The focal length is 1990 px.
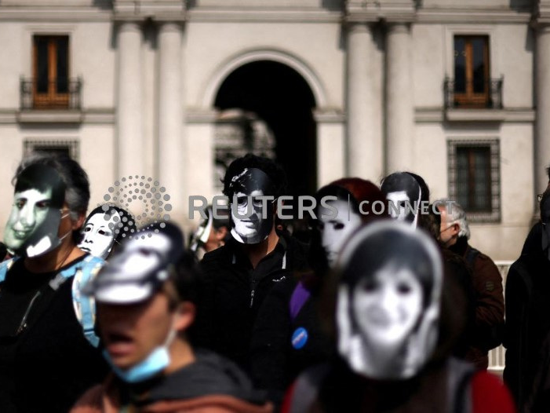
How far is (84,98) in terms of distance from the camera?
50.6m

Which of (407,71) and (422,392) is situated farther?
(407,71)

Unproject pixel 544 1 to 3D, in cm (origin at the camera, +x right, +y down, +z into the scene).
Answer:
(678, -517, 5018)

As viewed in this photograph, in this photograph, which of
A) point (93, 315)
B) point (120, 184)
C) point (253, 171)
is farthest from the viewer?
point (120, 184)

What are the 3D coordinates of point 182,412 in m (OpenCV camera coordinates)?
(-0.27, 0.60, 5.78)

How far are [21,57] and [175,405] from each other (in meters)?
45.2

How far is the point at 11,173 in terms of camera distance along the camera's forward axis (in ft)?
165

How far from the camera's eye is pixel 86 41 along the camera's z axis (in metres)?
50.4

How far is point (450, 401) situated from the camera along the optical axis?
5363mm

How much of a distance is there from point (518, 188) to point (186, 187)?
877 cm

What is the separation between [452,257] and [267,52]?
40.7m

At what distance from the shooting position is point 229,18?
166 ft

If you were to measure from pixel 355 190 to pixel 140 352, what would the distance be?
2.76 m

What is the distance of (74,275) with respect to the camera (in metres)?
8.27

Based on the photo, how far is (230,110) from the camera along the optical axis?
70502 millimetres

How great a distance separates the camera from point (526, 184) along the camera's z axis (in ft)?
171

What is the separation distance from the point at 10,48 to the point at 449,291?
45.5m

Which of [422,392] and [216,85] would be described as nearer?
[422,392]

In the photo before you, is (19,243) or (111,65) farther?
(111,65)

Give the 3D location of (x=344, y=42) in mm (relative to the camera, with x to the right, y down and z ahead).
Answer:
(1772, -4198, 51091)

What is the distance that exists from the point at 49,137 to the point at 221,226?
30224 mm

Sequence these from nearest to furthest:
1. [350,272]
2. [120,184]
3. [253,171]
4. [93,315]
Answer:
[350,272] → [93,315] → [253,171] → [120,184]

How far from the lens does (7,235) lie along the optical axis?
8.45 m
